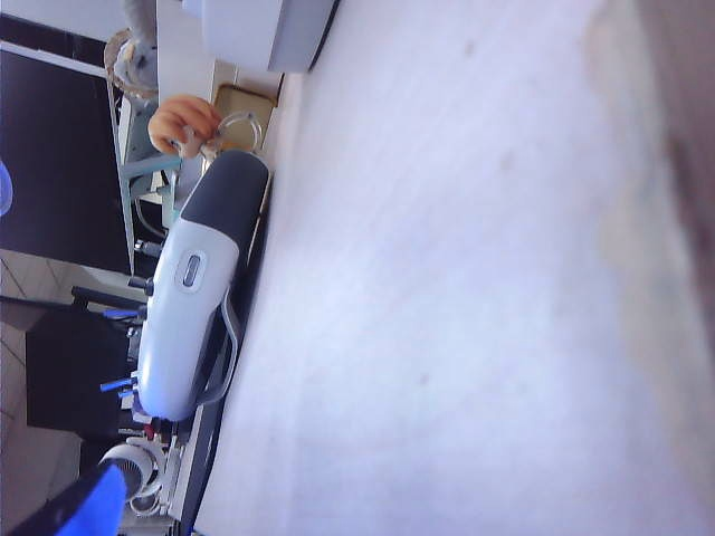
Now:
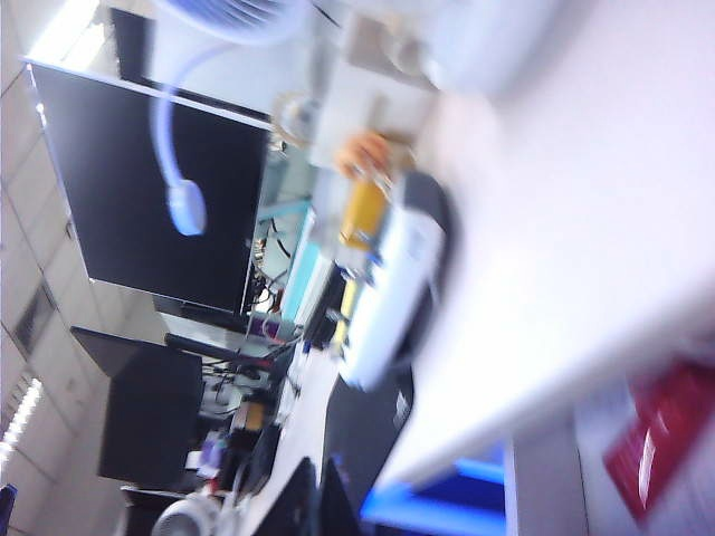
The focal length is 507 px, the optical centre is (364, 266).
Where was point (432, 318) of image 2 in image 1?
[235, 355]
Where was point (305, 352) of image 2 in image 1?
hidden
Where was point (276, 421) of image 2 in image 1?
hidden
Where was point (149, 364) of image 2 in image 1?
[54, 321]
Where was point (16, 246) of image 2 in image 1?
out of view
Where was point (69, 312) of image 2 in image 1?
hidden
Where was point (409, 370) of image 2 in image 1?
[224, 405]
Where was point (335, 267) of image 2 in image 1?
hidden
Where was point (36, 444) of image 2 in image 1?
out of view
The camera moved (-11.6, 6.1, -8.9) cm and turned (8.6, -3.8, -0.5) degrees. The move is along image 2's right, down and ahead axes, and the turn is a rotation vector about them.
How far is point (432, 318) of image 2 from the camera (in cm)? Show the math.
Match in image 1: (235, 355)
Lens distortion: small
Without the rotation = (235, 355) rotated by (-8.6, 3.8, 0.5) degrees = (265, 433)
Parallax in x = 265 − 432 = -167 px
Pixels from centre = 265 − 364 = -99 px
Depth = (focal length × move right − pixels from centre × move ahead) / parallax = (507 × (-11.6) − (-99) × (-8.9)) / (-167) = (-5881.2 − 881.1) / (-167) = -6762.3 / (-167) = 40.5 cm
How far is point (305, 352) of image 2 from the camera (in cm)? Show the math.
Match in image 1: hidden, so can't triangulate
Estimated depth ≈ 126.2 cm
